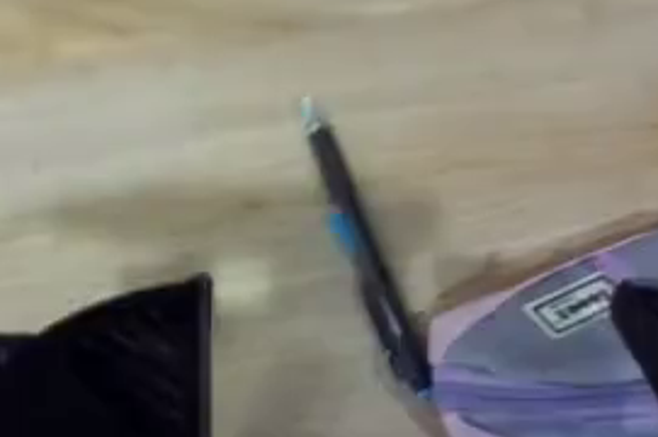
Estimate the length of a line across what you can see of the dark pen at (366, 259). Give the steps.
Actual size ≈ 14.4 cm
Edge pixels: (301, 107), (426, 397)
Size in the image = sqrt((426 - 301)^2 + (397 - 107)^2) = 316 px
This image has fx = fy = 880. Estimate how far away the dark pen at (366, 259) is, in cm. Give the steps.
Depth = focal length * actual size / size in the image = 880 * 14.4 / 316 = 40.1 cm
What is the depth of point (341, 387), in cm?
40.1
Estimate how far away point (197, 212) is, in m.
0.41
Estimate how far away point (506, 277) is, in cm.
40.8
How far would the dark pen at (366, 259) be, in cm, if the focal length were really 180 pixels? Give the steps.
Depth = focal length * actual size / size in the image = 180 * 14.4 / 316 = 8.2 cm
